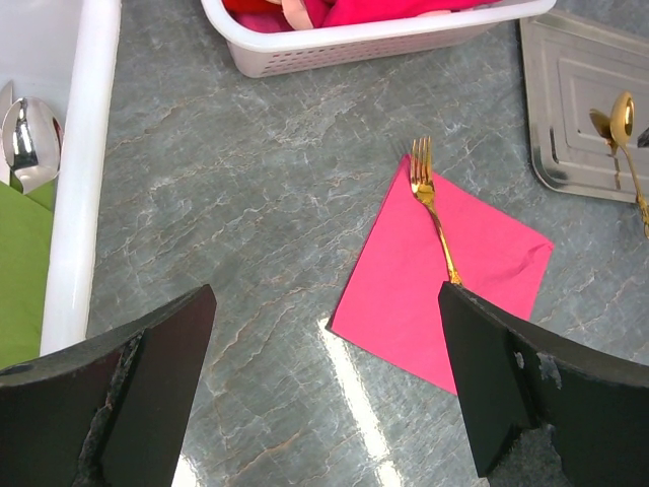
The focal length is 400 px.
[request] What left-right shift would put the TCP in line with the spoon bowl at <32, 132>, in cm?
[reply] left by 21.5 centimeters
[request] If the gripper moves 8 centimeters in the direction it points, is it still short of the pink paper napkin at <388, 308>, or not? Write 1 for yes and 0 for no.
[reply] 1
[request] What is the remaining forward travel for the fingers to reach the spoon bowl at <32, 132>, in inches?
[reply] 6.5 inches
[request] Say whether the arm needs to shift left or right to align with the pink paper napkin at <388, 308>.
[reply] right
